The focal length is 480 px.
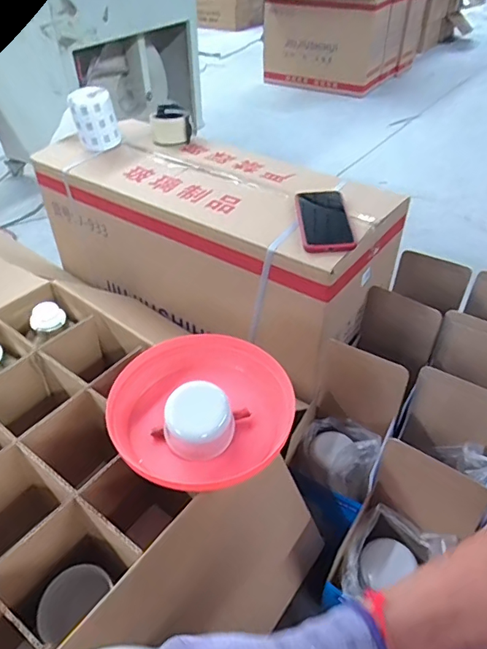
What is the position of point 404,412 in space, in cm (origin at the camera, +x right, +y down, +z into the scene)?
(25.6, 14.0, 77.1)

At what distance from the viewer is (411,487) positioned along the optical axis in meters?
0.647

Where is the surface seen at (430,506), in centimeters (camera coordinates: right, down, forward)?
(24.8, 24.2, 64.4)

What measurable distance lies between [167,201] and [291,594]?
656 millimetres

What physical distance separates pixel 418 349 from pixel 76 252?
2.540 feet

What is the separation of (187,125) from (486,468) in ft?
2.831

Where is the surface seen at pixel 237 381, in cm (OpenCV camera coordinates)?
(-0.8, 8.1, 68.4)

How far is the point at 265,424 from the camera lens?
2.060 feet

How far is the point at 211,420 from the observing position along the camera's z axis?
578 mm

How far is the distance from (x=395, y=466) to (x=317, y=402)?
216 mm

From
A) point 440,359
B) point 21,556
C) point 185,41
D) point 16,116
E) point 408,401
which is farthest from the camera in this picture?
point 185,41

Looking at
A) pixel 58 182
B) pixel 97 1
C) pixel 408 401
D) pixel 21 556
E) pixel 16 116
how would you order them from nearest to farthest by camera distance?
1. pixel 21 556
2. pixel 408 401
3. pixel 58 182
4. pixel 97 1
5. pixel 16 116

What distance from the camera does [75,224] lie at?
3.471 feet

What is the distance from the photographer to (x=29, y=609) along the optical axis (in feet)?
1.847

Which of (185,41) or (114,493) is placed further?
(185,41)

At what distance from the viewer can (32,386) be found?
0.745 meters

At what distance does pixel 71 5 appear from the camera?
1663 millimetres

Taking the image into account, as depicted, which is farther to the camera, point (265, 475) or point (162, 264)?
point (162, 264)

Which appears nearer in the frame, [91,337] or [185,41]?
[91,337]

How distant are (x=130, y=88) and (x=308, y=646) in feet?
7.537

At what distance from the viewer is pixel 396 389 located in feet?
2.404

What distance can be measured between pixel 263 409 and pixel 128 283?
533 millimetres

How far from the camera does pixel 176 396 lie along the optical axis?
57.1 cm
